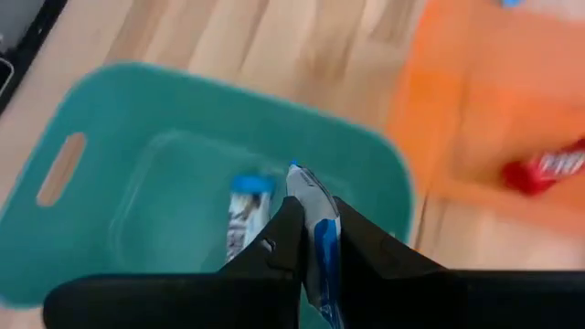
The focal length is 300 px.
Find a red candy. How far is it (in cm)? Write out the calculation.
Pixel: (531, 175)
Edges: (542, 154), (552, 185)
Span in the image = √((552 - 542)² + (185 - 154)²) = 33 px
Real span ≈ 2.3 cm
Depth = focal length · real span / span in the image = 300 · 2.3 / 33 = 20.9 cm
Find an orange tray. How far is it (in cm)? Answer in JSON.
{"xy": [488, 106], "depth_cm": 24.2}
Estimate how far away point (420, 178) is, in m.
0.229
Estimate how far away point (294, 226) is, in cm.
8.0
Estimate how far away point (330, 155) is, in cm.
19.6
